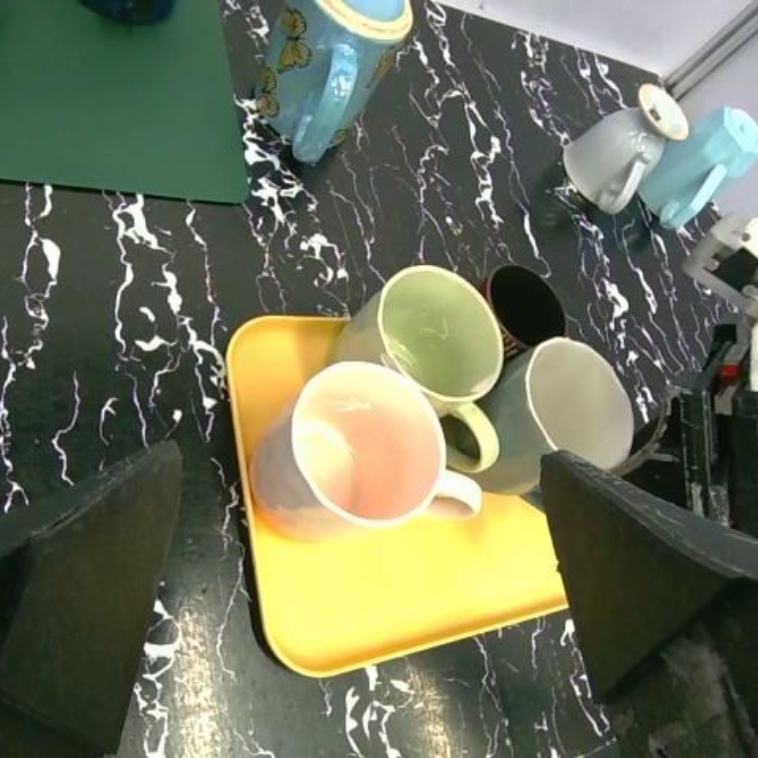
Q: If the pink mug seen at (354, 450) were turned to face the black mug seen at (525, 303), would it be facing to the left or right in the photo?
A: Right.
Q: In a mirrored, selfie-style preview of this shot, which way from the pink mug seen at (354, 450) is the black mug seen at (525, 303): right or left?
A: Left.
